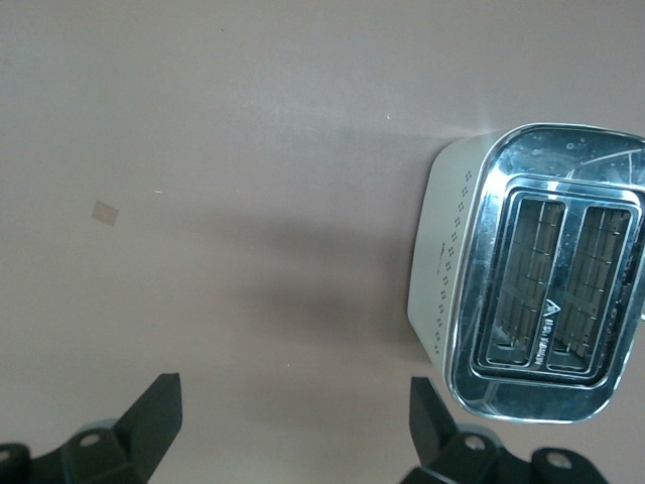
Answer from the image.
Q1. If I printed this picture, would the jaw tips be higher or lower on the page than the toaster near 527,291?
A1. lower

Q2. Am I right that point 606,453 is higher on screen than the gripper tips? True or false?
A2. false

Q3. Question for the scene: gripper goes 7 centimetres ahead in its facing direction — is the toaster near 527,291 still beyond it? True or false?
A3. true

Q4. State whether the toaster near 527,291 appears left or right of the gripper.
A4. right

